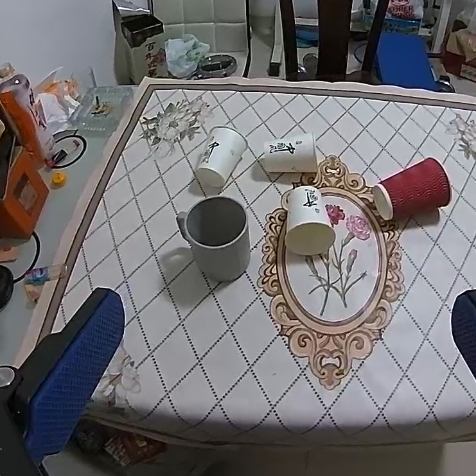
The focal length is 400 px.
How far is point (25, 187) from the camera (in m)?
0.596
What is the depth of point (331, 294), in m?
0.556
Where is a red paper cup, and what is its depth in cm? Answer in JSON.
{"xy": [419, 187], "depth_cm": 60.7}
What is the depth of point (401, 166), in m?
0.733
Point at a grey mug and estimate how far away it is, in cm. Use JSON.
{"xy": [212, 228], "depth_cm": 55.7}
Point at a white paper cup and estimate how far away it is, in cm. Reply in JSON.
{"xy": [223, 146], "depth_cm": 67.3}
